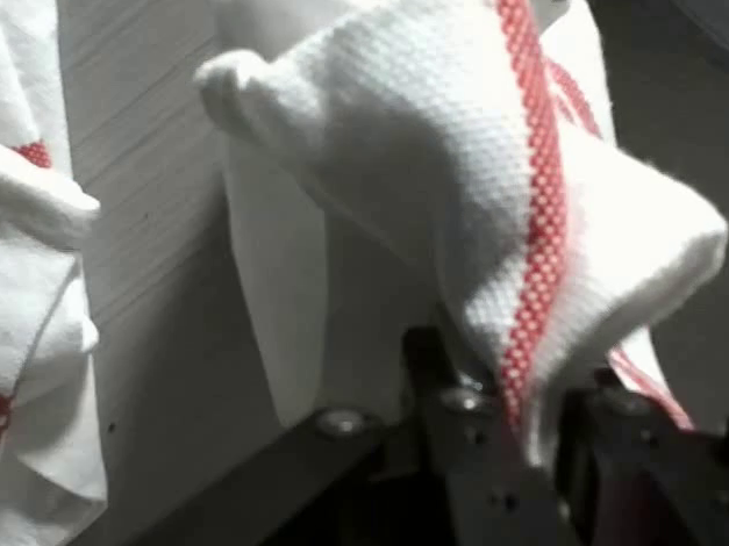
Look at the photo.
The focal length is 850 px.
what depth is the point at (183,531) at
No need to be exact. The point at (183,531) sits about 0.10 m away.
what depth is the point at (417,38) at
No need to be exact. The point at (417,38) sits about 0.14 m away.
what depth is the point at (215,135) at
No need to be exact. The point at (215,135) sits about 0.27 m away.
